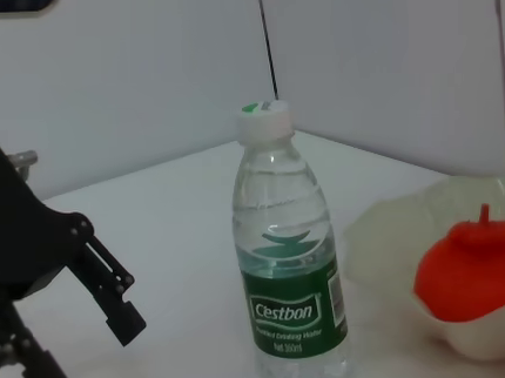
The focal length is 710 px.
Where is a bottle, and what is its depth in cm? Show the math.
Position in the image: (289, 272)
Endpoints: (238, 256), (334, 239)
Apparent size = sqrt((334 - 238)**2 + (256 - 239)**2) = 97 px
Actual size ~ 5.9 cm
Distance from the camera = focal length * actual size / apparent size = 710 * 5.9 / 97 = 43.2 cm
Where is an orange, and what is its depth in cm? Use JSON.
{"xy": [477, 277], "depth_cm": 43.7}
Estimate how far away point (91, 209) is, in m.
0.851
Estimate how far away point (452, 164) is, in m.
0.762
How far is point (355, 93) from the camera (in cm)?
88.0
